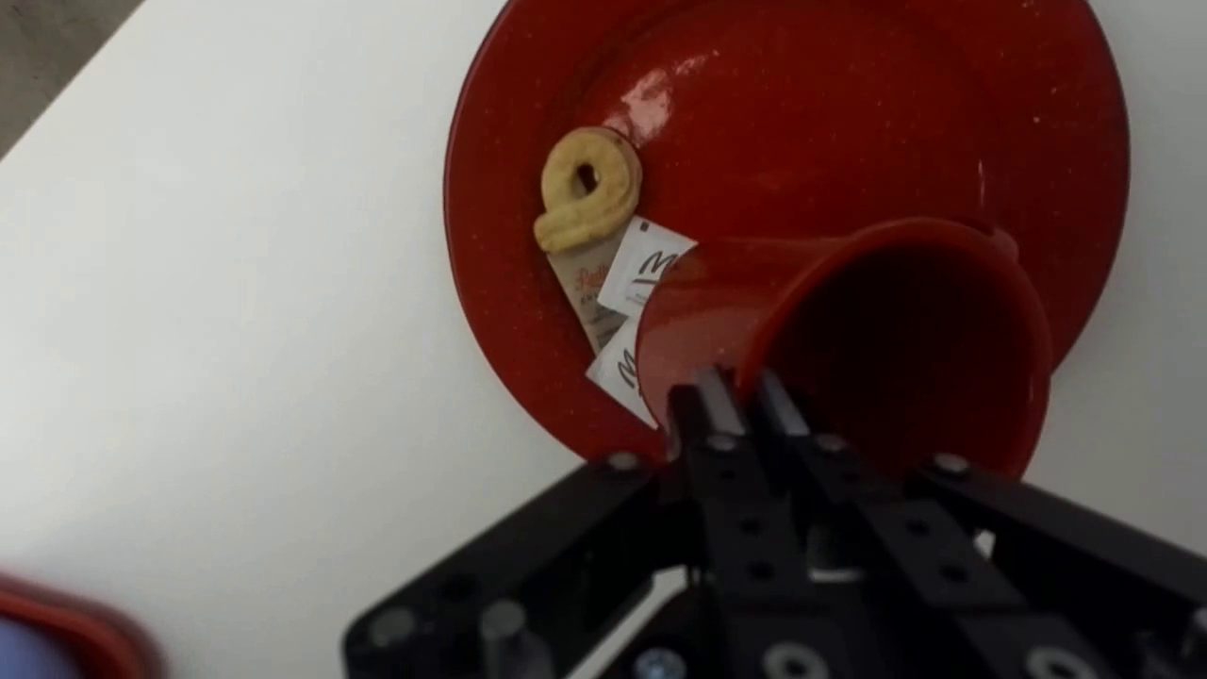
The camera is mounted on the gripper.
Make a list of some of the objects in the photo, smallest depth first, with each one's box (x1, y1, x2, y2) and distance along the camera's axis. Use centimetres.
red plate: [445, 0, 1129, 458]; 27.4 cm
white paper packet: [597, 216, 696, 317]; 28.9 cm
brown paper packet: [547, 229, 625, 355]; 29.7 cm
white paper packet: [587, 315, 657, 428]; 30.7 cm
red bowl: [0, 575, 163, 679]; 43.7 cm

